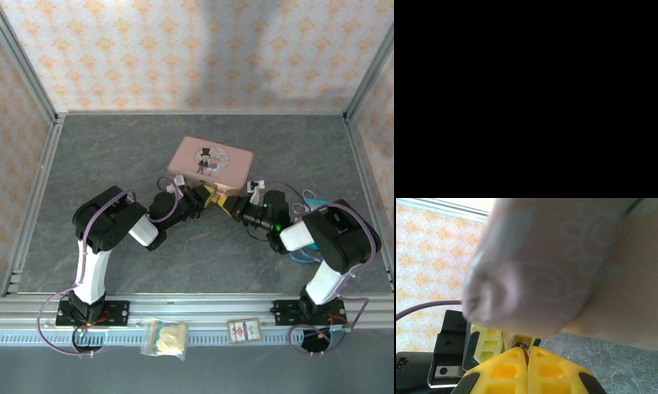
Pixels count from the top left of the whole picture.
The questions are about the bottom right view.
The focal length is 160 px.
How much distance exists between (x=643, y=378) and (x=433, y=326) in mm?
733

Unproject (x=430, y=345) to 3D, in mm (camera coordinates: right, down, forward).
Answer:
(-403, 211, 654)

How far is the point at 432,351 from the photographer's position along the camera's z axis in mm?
656

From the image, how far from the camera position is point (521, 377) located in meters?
0.061

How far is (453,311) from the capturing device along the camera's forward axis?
0.166m

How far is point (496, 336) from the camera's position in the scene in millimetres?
114

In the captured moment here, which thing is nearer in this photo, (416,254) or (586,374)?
(586,374)

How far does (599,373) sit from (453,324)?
0.483ft

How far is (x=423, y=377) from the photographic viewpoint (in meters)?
0.179

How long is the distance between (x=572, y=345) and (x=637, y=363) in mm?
80

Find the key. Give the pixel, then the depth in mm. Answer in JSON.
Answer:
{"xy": [525, 351], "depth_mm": 83}

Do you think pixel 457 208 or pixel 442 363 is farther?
pixel 457 208

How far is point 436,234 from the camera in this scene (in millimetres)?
695

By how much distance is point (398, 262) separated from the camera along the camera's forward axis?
0.643 metres

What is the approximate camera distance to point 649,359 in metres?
0.107

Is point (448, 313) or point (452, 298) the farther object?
point (452, 298)

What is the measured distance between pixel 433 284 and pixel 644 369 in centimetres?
75.4

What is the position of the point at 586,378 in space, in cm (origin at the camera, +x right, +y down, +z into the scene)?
(2.2, 3.2, 6.0)
